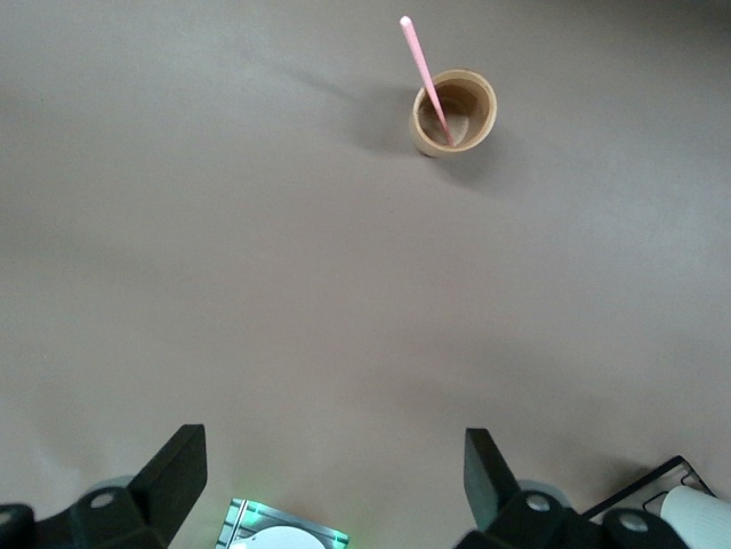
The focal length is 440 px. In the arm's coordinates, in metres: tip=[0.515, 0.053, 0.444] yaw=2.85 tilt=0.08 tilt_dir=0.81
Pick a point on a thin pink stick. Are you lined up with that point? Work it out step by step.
Thin pink stick: pixel (407, 25)
Spot straight below the gripper: (368, 259)
Error right in the picture ≈ 0.039 m
Error up in the picture ≈ 0.219 m
Picture right, in the arm's axes = (cos(yaw), sin(yaw)) = (cos(2.85), sin(2.85)) = (-0.958, 0.287)
Picture up, in the arm's axes = (-sin(yaw), cos(yaw)) = (-0.287, -0.958)
Move = error right × picture right + error up × picture up = 0.039 × (-0.958, 0.287) + 0.219 × (-0.287, -0.958) = (-0.100, -0.199) m
Target = tip + move = (0.515, 0.053) + (-0.100, -0.199) = (0.415, -0.146) m
Length of the move = √((-0.100)² + (-0.199)²) = 0.223 m
Lined up (within 0.02 m)? 0.223 ≥ 0.02, so no
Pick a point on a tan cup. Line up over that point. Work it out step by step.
Tan cup: pixel (468, 100)
Spot straight below the gripper: (368, 259)
Error right in the picture ≈ 0.117 m
Error up in the picture ≈ 0.191 m
Picture right, in the arm's axes = (cos(yaw), sin(yaw)) = (cos(2.85), sin(2.85)) = (-0.958, 0.287)
Picture up, in the arm's axes = (-sin(yaw), cos(yaw)) = (-0.287, -0.958)
Move = error right × picture right + error up × picture up = 0.117 × (-0.958, 0.287) + 0.191 × (-0.287, -0.958) = (-0.167, -0.149) m
Target = tip + move = (0.515, 0.053) + (-0.167, -0.149) = (0.348, -0.096) m
Length of the move = √((-0.167)² + (-0.149)²) = 0.224 m
Already lined up (within 0.02 m)? 0.224 ≥ 0.02, so no
